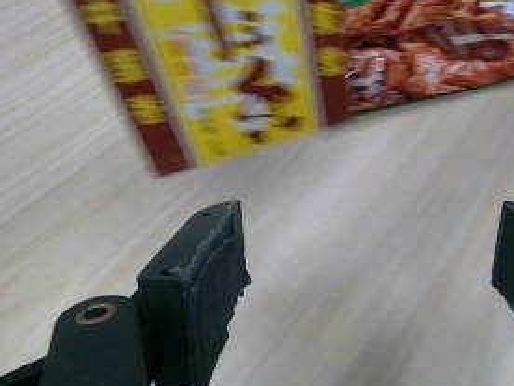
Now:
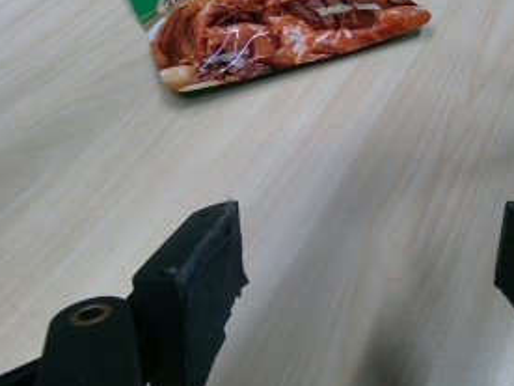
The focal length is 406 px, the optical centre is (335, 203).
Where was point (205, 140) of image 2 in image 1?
[339, 165]
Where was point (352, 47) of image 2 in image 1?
[486, 80]
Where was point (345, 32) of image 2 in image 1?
[478, 64]
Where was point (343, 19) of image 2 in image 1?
[477, 50]
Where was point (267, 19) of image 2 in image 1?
[400, 45]
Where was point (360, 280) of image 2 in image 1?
[488, 328]
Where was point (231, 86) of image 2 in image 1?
[366, 112]
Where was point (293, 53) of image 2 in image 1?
[424, 82]
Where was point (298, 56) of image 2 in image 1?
[431, 86]
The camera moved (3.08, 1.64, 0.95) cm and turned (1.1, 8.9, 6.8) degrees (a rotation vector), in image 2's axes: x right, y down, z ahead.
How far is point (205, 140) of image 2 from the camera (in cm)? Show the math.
Same point in image 1: (339, 165)
Lens distortion: small
Without the rotation = (339, 165) rotated by (-1.1, -8.9, -6.8) degrees = (272, 176)
Shift in x = 272 − 205 = 67 px
Pixels from centre = 272 − 335 = -63 px
Depth = (focal length × move right − pixels from centre × move ahead) / shift = (406 × 3.08 − (-63) × 0.95) / 67 = (1250.48 − (-59.85)) / 67 = 1310.33 / 67 = 19.6 cm
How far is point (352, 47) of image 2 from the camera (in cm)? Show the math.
Same point in image 1: (486, 80)
Lens distortion: small
Without the rotation = (486, 80) rotated by (-1.1, -8.9, -6.8) degrees = (403, 81)
Shift in x = 403 − 352 = 51 px
Pixels from centre = 403 − 335 = 68 px
Depth = (focal length × move right − pixels from centre × move ahead) / shift = (406 × 3.08 − 68 × 0.95) / 51 = (1250.48 − 64.6) / 51 = 1185.88 / 51 = 23.3 cm
